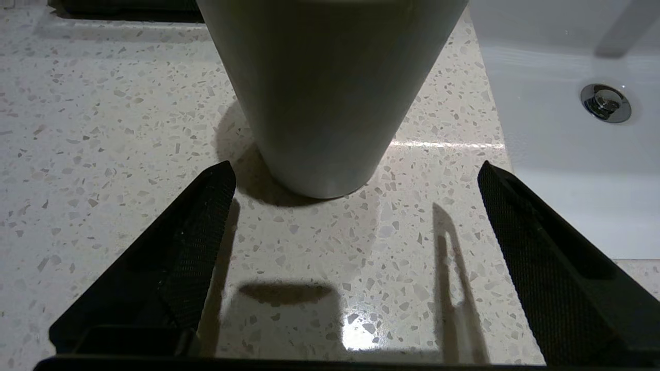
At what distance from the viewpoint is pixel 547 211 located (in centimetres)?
8.8

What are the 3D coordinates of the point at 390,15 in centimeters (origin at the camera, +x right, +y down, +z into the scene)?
(1.1, -3.3, 6.2)

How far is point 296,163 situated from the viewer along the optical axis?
0.414 feet

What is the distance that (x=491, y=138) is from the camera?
0.18 m

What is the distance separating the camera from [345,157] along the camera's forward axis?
0.394 ft

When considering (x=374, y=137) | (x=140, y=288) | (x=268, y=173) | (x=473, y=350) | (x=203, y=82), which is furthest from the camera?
(x=203, y=82)

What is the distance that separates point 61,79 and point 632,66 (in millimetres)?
574

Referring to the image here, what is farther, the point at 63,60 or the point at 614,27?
the point at 614,27

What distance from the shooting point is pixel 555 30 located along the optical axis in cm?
37.7

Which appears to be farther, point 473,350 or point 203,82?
point 203,82

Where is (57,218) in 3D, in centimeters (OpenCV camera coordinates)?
(-12.2, 1.2, 14.8)

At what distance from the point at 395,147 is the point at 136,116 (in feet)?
0.45

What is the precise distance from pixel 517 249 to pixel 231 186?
0.09m

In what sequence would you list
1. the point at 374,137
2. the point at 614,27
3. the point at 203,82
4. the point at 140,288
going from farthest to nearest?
the point at 614,27, the point at 203,82, the point at 374,137, the point at 140,288

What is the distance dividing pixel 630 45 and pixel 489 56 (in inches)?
6.84

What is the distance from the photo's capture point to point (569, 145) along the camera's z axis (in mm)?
361

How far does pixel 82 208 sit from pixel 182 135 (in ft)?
0.18

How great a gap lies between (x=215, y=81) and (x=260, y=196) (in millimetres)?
75

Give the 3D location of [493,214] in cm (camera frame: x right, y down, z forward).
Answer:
(5.2, 0.8, 10.6)

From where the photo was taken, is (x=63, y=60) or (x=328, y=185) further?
(x=63, y=60)

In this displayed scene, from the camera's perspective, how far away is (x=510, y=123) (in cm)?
36.2

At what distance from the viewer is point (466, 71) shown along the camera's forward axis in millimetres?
202

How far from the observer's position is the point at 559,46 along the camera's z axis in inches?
15.54
